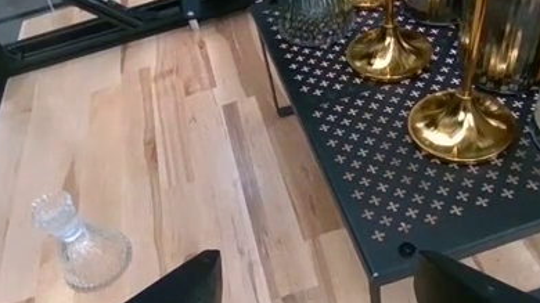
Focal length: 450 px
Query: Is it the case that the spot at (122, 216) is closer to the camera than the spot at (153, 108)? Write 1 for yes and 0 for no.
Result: 1
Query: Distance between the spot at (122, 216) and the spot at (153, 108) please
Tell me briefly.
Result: 17.6 centimetres or so.
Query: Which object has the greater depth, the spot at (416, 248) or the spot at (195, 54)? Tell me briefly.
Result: The farther one is the spot at (195, 54).
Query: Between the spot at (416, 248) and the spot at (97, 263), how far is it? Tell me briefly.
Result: Looks like 32.6 centimetres.
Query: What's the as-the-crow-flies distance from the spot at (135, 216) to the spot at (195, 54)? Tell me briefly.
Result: Straight line: 29.1 centimetres.
